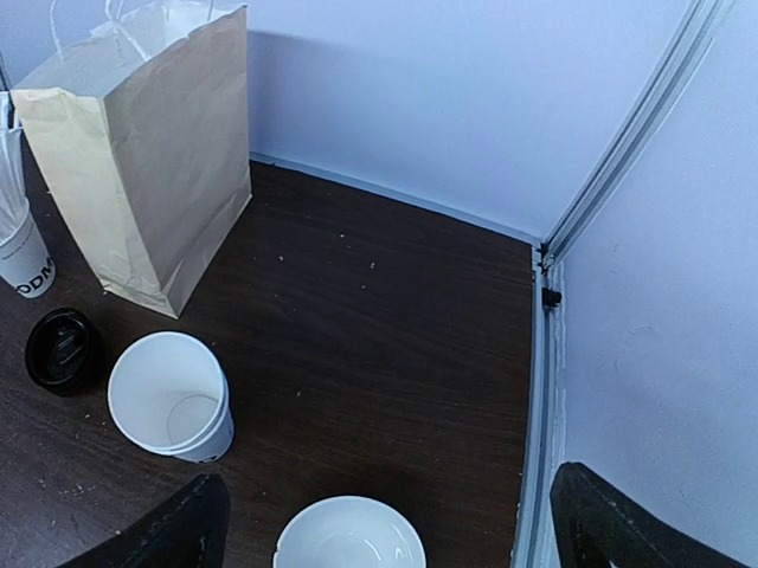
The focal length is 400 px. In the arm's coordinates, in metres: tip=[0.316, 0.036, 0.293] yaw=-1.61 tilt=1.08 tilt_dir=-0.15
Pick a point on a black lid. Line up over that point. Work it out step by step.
Black lid: at (64, 346)
Where the gripper would land: (331, 530)
Offset right in the picture ≈ -0.293 m
Offset up in the picture ≈ 0.134 m
Picture right, in the arm's axes = (cos(yaw), sin(yaw)) = (cos(-1.61), sin(-1.61)) = (-0.039, -0.999)
Picture up, in the arm's axes = (-sin(yaw), cos(yaw)) = (0.999, -0.039)
Move = offset right * picture right + offset up * picture up = -0.293 * (-0.039, -0.999) + 0.134 * (0.999, -0.039) = (0.145, 0.287) m
Goal = tip + move = (0.316, 0.036) + (0.145, 0.287) = (0.461, 0.323) m
Distance to move = sqrt(0.145^2 + 0.287^2) = 0.322 m
Lined up before moving (within 0.02 m)? 0.322 >= 0.02, so no
